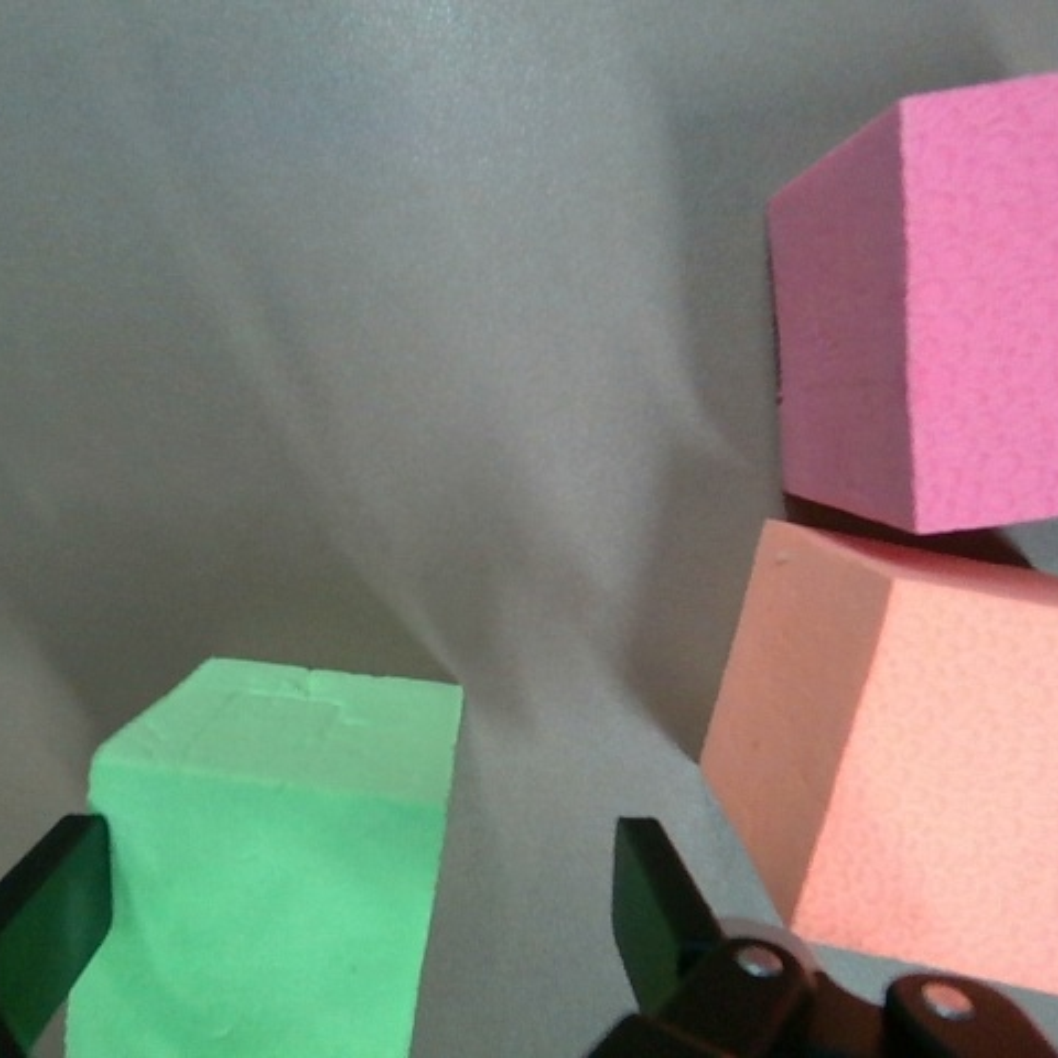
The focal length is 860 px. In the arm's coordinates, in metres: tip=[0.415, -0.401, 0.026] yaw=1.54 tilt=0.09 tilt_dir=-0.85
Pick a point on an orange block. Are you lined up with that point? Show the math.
Orange block: at (909, 752)
Spot straight below the gripper: (365, 861)
Gap right in the image ≈ 0.086 m
Gap up in the image ≈ 0.034 m
Image right, in the arm's axes = (cos(yaw), sin(yaw)) = (cos(1.54), sin(1.54)) = (0.031, 1.000)
Image up, in the arm's axes = (-sin(yaw), cos(yaw)) = (-1.000, 0.031)
Move = gap right · image right + gap up · image up = 0.086 · (0.031, 1.000) + 0.034 · (-1.000, 0.031) = (-0.031, 0.087) m
Goal = tip + move = (0.415, -0.401) + (-0.031, 0.087) = (0.384, -0.314) m
Distance to move = √((-0.031)² + 0.087²) = 0.092 m
Lined up (within 0.02 m)? 0.092 ≥ 0.02, so no
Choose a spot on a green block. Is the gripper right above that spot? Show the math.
Green block: at (272, 884)
Spot straight below the gripper: (365, 861)
Gap right in the image ≈ -0.011 m
Gap up in the image ≈ 0.011 m (measured parallel to the ground, though from here the point appears below the landing spot)
Image right, in the arm's axes = (cos(yaw), sin(yaw)) = (cos(1.54), sin(1.54)) = (0.031, 1.000)
Image up, in the arm's axes = (-sin(yaw), cos(yaw)) = (-1.000, 0.031)
Move = gap right · image right + gap up · image up = -0.011 · (0.031, 1.000) + 0.011 · (-1.000, 0.031) = (-0.011, -0.011) m
Goal = tip + move = (0.415, -0.401) + (-0.011, -0.011) = (0.404, -0.412) m
Distance to move = √((-0.011)² + (-0.011)²) = 0.016 m
Lined up (within 0.02 m)? 0.016 < 0.02, so yes
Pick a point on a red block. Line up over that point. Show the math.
Red block: at (964, 309)
Spot straight below the gripper: (365, 861)
Gap right in the image ≈ 0.090 m
Gap up in the image ≈ 0.098 m
Image right, in the arm's axes = (cos(yaw), sin(yaw)) = (cos(1.54), sin(1.54)) = (0.031, 1.000)
Image up, in the arm's axes = (-sin(yaw), cos(yaw)) = (-1.000, 0.031)
Move = gap right · image right + gap up · image up = 0.090 · (0.031, 1.000) + 0.098 · (-1.000, 0.031) = (-0.095, 0.093) m
Goal = tip + move = (0.415, -0.401) + (-0.095, 0.093) = (0.320, -0.308) m
Distance to move = √((-0.095)² + 0.093²) = 0.133 m
Lined up before the move (within 0.02 m)? 0.133 ≥ 0.02, so no
